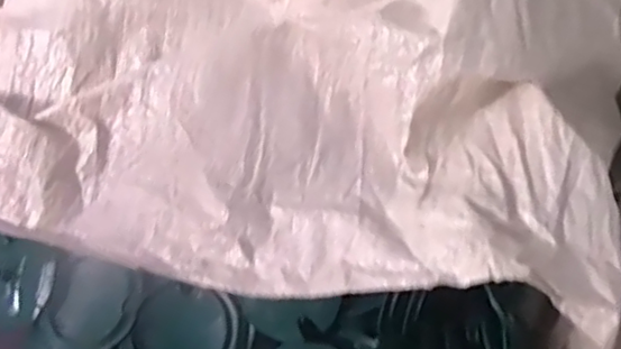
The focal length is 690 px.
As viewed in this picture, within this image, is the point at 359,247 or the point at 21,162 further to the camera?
the point at 21,162

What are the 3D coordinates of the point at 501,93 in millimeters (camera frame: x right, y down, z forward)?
(113, -47, 410)

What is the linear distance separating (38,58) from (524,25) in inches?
11.99

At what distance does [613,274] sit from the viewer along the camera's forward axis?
36.5 cm

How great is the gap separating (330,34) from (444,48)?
0.07m

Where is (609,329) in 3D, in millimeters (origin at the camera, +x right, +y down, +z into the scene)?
(153, 80, 347)

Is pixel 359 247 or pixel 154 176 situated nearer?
pixel 359 247

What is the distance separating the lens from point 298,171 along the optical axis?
41.0 cm

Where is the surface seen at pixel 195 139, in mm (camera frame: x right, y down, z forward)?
(-68, -20, 410)

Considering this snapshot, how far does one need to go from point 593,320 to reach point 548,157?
9.3 cm

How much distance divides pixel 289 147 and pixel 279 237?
0.05m

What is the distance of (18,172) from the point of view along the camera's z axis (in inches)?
16.44

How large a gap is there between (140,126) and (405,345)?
20.4cm

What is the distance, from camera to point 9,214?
1.379 ft

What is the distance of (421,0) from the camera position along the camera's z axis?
1.379 feet

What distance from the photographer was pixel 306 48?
1.341 ft

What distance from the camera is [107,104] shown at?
0.42 m

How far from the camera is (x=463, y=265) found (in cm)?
34.1

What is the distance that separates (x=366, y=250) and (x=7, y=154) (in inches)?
8.85

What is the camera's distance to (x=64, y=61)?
45.4 cm
